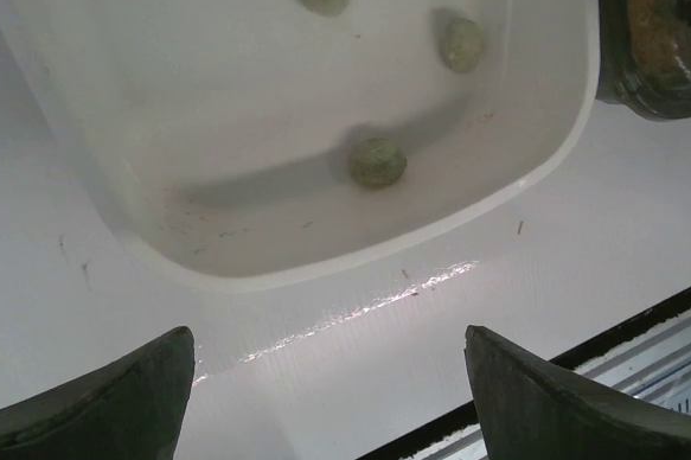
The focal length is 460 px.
gripper approach offset of the white tray at (x=209, y=114): 6.4 inches
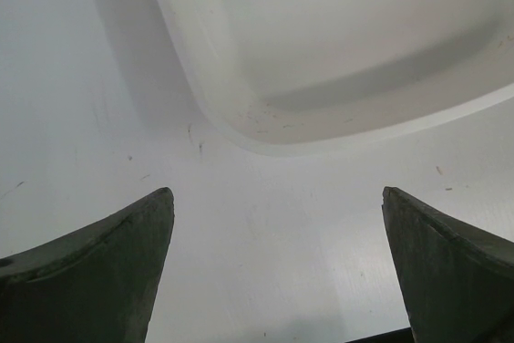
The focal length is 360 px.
gripper approach offset of the white tray at (x=321, y=42): 7.1 inches
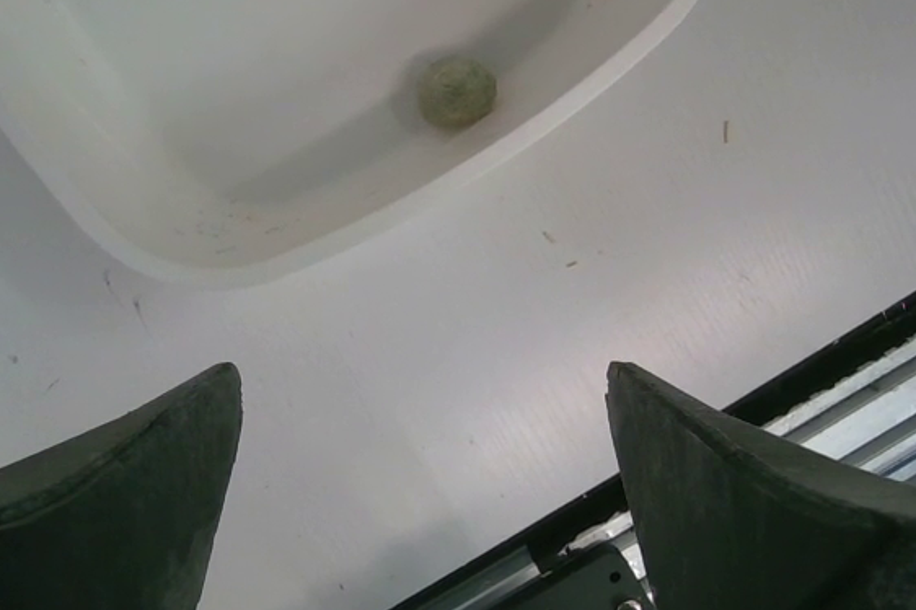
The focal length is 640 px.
gripper approach offset of the white tray at (x=201, y=70): 7.6 inches
